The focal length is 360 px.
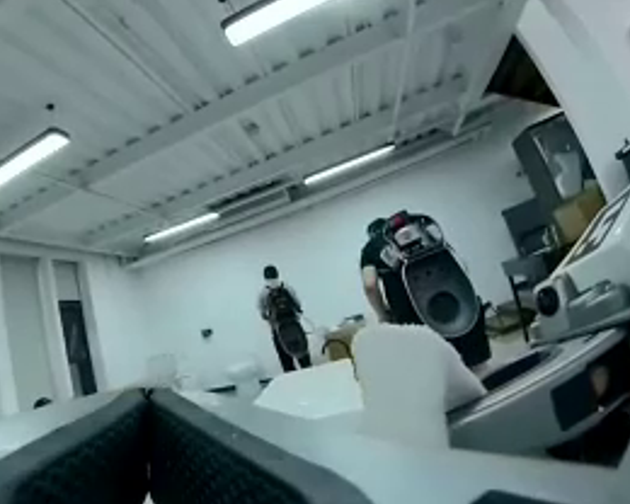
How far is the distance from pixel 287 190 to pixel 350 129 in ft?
3.90

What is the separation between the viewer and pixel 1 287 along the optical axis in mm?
3274

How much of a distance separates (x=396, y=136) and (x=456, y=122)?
91.1 centimetres

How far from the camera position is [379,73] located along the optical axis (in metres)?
3.71

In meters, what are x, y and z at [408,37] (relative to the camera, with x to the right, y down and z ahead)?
(0.867, -1.671, 2.875)

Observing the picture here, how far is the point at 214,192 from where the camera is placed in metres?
4.70

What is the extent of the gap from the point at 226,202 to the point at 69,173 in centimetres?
233.4

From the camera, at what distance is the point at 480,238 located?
5.64 metres

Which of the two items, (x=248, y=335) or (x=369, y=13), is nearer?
(x=369, y=13)

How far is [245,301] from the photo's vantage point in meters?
5.27

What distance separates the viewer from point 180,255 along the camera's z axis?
5.25m

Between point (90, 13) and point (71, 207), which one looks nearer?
point (90, 13)

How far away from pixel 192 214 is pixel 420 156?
334.5 centimetres

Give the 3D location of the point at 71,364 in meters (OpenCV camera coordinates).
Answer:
(-3.036, 1.620, 3.992)

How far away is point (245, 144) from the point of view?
404.0 centimetres

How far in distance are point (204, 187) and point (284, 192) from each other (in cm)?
113.0

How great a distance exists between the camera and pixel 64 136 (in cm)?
191.2

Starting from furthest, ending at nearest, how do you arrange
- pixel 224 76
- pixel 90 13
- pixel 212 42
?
1. pixel 224 76
2. pixel 212 42
3. pixel 90 13

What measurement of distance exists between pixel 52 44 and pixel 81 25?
0.23 m

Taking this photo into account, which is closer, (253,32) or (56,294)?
(253,32)

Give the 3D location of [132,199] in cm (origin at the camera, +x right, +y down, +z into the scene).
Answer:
(-229.4, -66.4, 424.7)

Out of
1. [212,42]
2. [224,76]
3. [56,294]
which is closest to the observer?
[212,42]

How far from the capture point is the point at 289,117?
3.87 m
